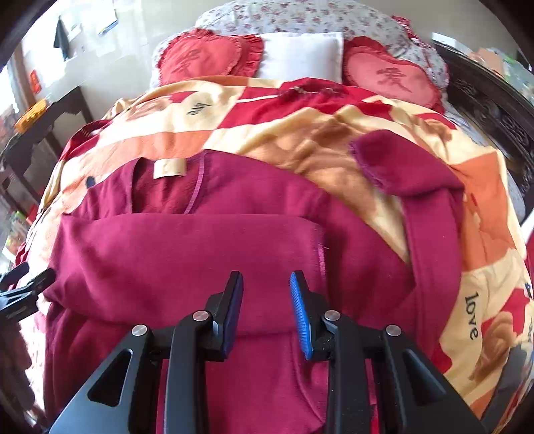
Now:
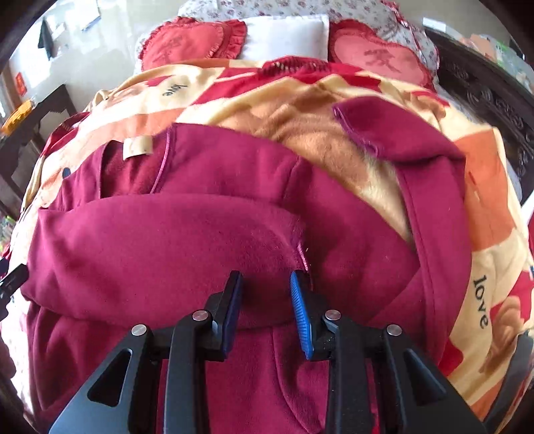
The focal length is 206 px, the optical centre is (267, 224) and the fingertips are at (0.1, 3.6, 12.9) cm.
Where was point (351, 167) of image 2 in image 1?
[363, 199]
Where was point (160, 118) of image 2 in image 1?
[188, 139]
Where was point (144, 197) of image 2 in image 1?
[181, 217]
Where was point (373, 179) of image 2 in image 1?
[381, 210]
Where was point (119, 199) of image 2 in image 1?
[155, 216]
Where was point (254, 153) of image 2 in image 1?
[282, 185]
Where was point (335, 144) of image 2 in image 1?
[350, 179]
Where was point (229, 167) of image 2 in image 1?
[259, 196]
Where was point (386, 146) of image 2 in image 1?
[394, 181]
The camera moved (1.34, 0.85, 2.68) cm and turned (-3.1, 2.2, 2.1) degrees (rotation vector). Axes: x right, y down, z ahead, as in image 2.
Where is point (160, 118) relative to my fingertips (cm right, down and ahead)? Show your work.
Match in image 1: (188, 139)
Lens distortion: too large to triangulate
Depth by eye ≈ 19.6 cm
Right of the camera ≈ -12.7 cm
Down from the camera ≈ -12.5 cm
From the fingertips = (right, down, depth) - fingertips = (-12.7, -12.5, 19.6) - (0.1, 3.6, 12.9) = (-12.8, -16.1, 6.7) cm
Between the fingers? no
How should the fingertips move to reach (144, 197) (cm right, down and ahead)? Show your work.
Match in image 1: (181, 217)
Lens distortion: too large to triangulate
Depth by eye ≈ 13.5 cm
Right of the camera ≈ -9.4 cm
Down from the camera ≈ -2.0 cm
From the fingertips = (right, down, depth) - fingertips = (-9.4, -2.0, 13.5) - (0.1, 3.6, 12.9) = (-9.5, -5.6, 0.6) cm
Between the fingers? no
